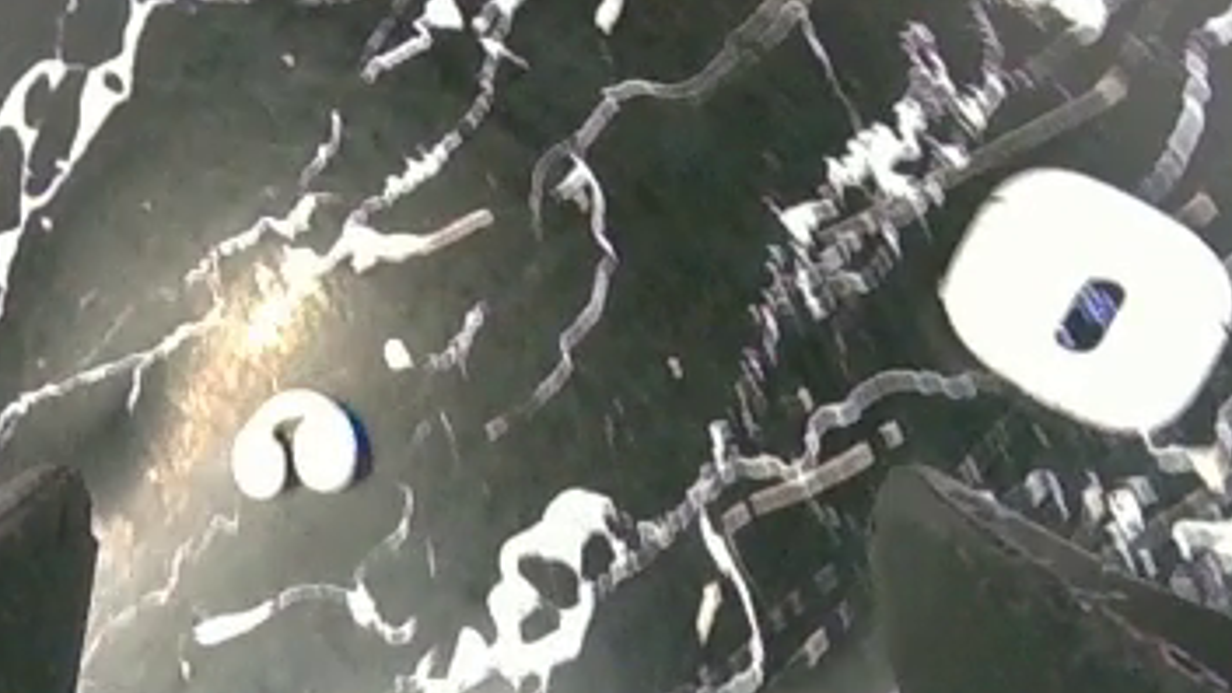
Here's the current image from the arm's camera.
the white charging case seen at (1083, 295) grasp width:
5.6cm
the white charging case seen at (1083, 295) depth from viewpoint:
28.3cm
